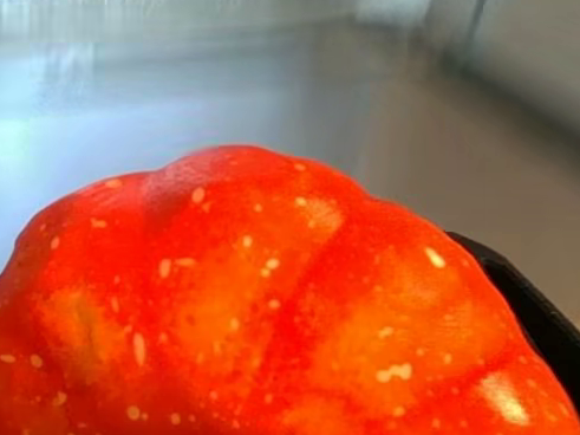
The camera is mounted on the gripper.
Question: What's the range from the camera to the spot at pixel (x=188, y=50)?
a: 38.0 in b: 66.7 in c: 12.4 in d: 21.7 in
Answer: d: 21.7 in

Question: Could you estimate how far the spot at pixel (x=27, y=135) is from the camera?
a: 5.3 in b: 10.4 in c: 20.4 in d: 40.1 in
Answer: c: 20.4 in

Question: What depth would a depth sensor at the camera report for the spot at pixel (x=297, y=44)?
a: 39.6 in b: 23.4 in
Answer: b: 23.4 in

